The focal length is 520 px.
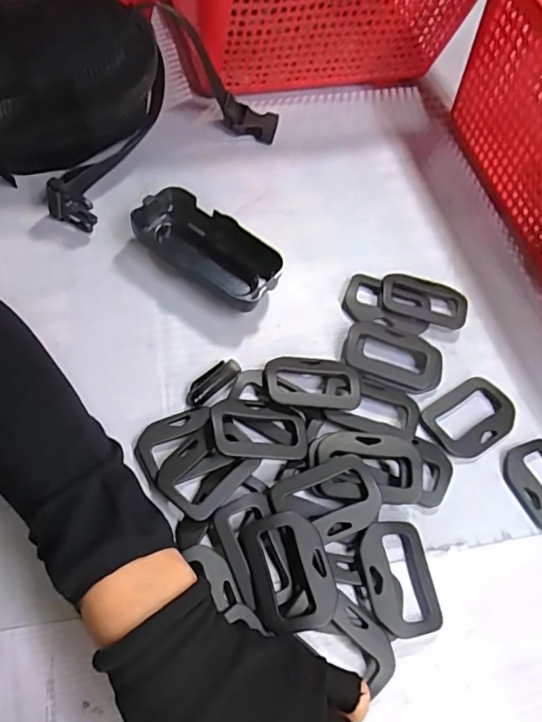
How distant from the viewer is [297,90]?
50.3 centimetres

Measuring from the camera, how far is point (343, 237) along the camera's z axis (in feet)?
1.394

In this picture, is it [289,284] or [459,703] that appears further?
[289,284]

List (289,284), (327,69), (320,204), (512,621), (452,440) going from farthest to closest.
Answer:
(327,69)
(320,204)
(289,284)
(452,440)
(512,621)

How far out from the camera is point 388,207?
0.452m

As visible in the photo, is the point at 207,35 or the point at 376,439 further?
the point at 207,35

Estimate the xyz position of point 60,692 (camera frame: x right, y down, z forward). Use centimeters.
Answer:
(-10.6, 16.6, 23.3)

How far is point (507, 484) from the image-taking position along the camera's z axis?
1.133ft

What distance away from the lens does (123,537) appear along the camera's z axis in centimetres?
21.3

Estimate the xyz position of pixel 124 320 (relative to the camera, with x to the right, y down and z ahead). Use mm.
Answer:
(-102, -26, 348)

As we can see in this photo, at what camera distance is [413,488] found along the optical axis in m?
0.311

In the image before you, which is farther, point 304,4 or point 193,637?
point 304,4

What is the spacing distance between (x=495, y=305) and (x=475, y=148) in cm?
17.9

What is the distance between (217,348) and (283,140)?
0.716 ft

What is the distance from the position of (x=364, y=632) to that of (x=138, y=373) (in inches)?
7.89

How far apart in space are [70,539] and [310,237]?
0.954 ft

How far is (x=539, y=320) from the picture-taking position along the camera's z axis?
422mm

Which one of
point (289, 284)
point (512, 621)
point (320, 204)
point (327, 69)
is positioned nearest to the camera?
point (512, 621)

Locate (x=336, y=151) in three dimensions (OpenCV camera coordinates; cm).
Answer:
(5.1, -17.6, 47.6)

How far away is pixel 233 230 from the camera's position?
38.4 cm

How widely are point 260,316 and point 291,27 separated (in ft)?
0.791

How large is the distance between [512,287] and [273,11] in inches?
10.85

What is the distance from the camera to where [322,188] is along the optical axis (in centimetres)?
44.6
